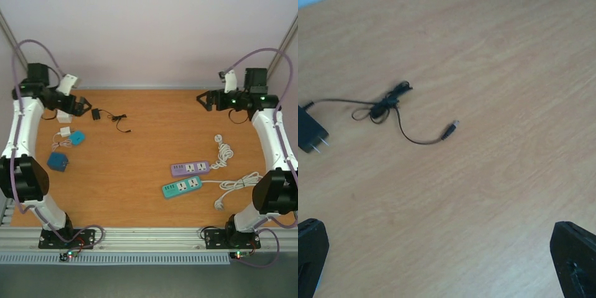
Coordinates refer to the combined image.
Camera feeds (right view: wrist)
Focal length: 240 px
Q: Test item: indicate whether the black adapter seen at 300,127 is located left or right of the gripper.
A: left
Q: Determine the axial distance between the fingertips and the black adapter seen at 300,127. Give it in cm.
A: 18.9
